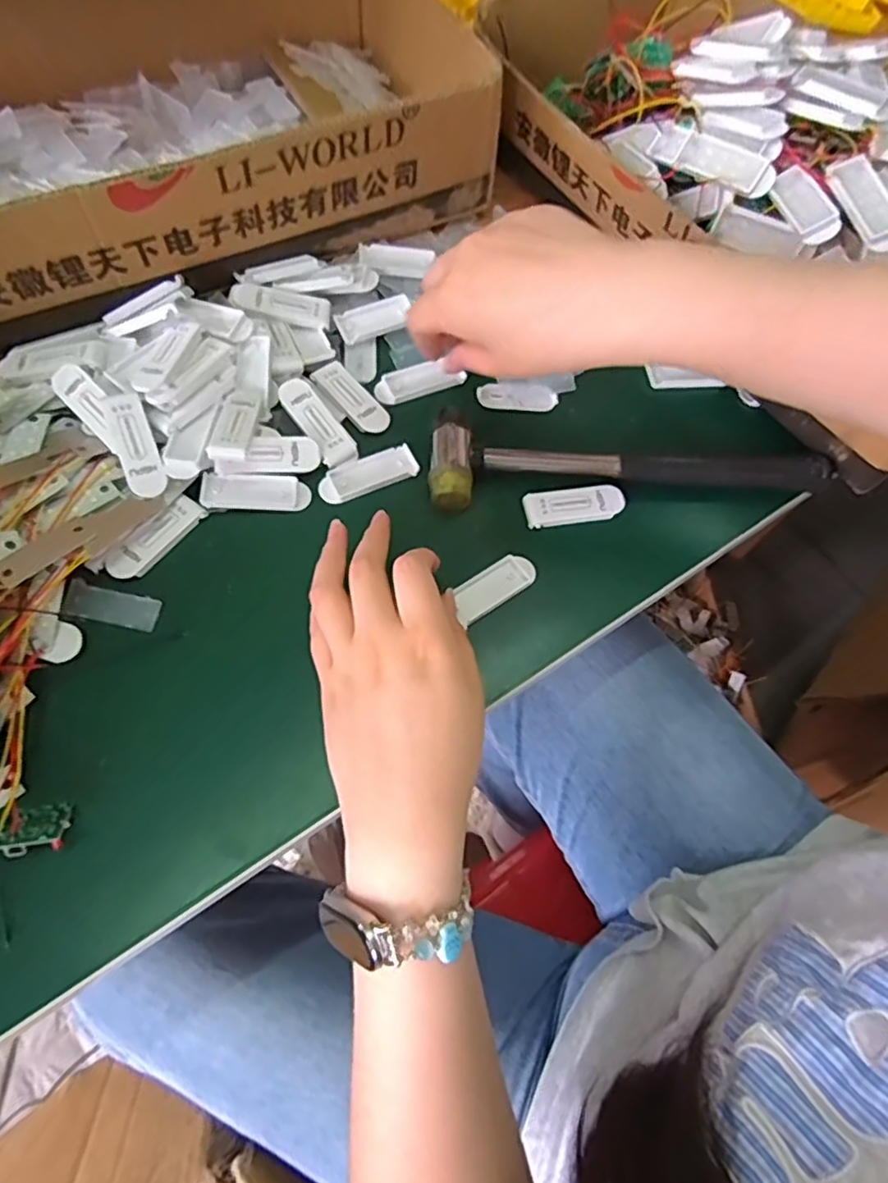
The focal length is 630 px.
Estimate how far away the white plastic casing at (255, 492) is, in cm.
34.9
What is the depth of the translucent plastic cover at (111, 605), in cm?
31.8
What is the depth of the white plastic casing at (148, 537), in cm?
33.2
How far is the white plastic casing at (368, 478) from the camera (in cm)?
36.3
